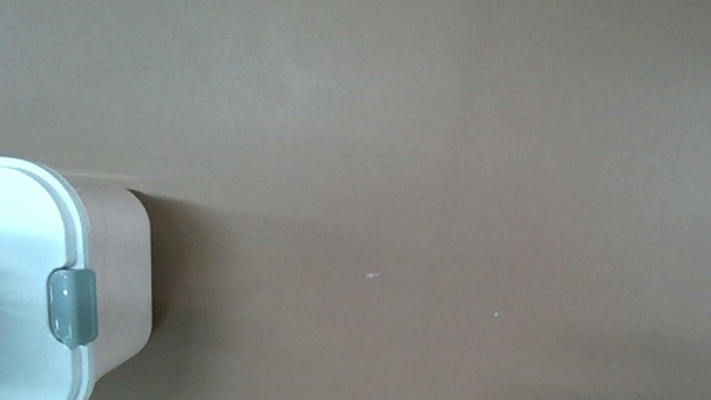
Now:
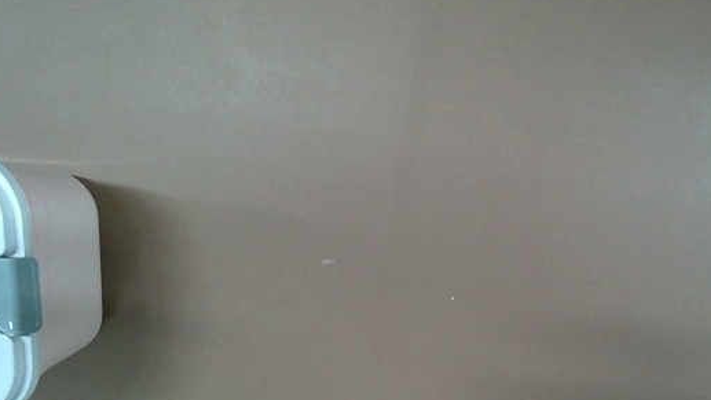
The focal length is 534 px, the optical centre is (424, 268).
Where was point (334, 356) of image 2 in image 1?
[376, 370]
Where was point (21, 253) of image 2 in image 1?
[80, 265]
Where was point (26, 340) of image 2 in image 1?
[83, 349]
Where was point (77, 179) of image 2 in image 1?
[132, 192]
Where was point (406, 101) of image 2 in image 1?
[452, 115]
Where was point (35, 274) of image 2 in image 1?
[92, 285]
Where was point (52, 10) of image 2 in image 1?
[114, 31]
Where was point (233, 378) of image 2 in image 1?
[276, 390]
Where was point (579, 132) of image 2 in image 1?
[629, 147]
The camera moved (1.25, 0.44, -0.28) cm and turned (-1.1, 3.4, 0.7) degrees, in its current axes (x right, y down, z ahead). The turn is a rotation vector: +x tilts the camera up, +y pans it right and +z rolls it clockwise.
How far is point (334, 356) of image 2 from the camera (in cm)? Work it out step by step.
In image 1: (376, 370)
Lens distortion: small
With the camera's turn undone = (376, 370) rotated by (1.1, -3.4, -0.7) degrees = (345, 361)
Shift in x = 345 - 334 = 11 px
Pixels from centre = 345 - 424 = -79 px
Depth = (focal length · move right - pixels from centre · move ahead) / shift = (534 · 1.25 - (-79) · (-0.28)) / 11 = (667.5 - 22.12) / 11 = 645.38 / 11 = 58.7 cm
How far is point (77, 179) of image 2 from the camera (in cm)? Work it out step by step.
In image 1: (132, 192)
Lens distortion: small
With the camera's turn undone = (132, 192) rotated by (1.1, -3.4, -0.7) degrees = (87, 183)
Shift in x = 87 - 77 = 10 px
Pixels from centre = 87 - 424 = -337 px
Depth = (focal length · move right - pixels from centre · move ahead) / shift = (534 · 1.25 - (-337) · (-0.28)) / 10 = (667.5 - 94.36) / 10 = 573.14 / 10 = 57.3 cm
